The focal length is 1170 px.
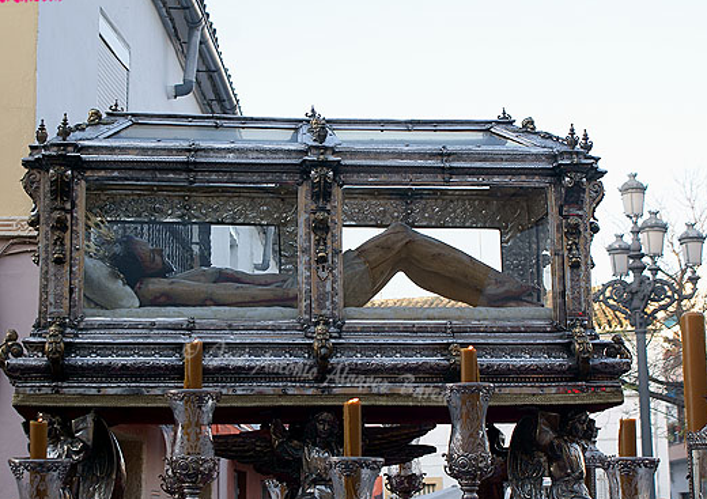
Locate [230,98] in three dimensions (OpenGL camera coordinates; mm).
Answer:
(-1830, 2244, -17397)

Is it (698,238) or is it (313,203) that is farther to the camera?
(698,238)

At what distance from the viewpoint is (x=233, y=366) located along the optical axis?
6.13m

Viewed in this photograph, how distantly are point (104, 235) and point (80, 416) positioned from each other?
1.01 meters

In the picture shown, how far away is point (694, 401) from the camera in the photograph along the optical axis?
3.91 meters

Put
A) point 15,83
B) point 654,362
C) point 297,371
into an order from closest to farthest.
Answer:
point 297,371
point 15,83
point 654,362

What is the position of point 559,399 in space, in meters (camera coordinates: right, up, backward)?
(1.10, -0.80, -6.28)

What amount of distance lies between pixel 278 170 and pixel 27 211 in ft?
13.9

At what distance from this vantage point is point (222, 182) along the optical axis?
21.5 feet

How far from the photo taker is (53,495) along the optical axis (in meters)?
4.92

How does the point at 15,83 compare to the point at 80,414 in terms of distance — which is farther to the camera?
the point at 15,83

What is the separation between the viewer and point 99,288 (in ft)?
21.0

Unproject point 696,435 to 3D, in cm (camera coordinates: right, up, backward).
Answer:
(132, -72, -453)

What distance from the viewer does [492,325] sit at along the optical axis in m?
6.46

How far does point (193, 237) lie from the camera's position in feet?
22.1

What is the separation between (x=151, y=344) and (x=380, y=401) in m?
1.25

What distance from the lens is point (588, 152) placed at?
667cm

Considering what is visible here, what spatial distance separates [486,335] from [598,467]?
94cm

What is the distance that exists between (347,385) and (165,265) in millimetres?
1292

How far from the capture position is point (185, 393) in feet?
16.1

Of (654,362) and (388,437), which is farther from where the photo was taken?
(654,362)

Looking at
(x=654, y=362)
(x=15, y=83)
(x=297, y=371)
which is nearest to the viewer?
(x=297, y=371)

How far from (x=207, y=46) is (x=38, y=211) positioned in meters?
9.49
